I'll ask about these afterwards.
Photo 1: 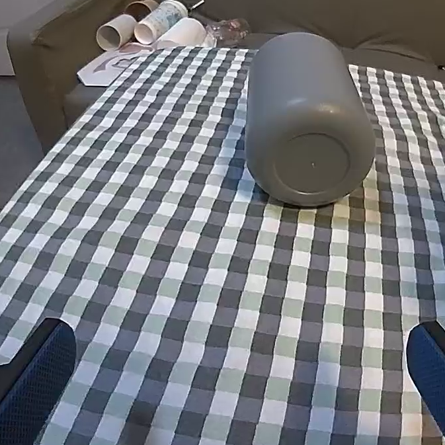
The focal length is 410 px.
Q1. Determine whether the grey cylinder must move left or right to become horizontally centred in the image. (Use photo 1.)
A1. left

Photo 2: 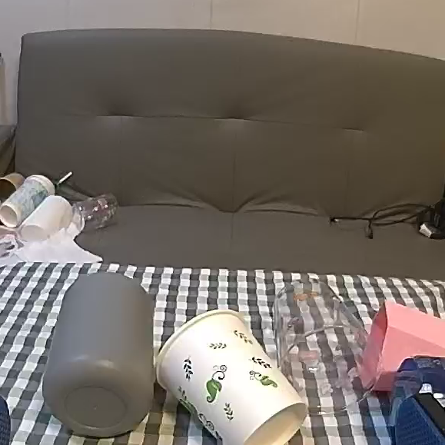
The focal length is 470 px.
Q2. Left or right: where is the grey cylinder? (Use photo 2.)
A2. left

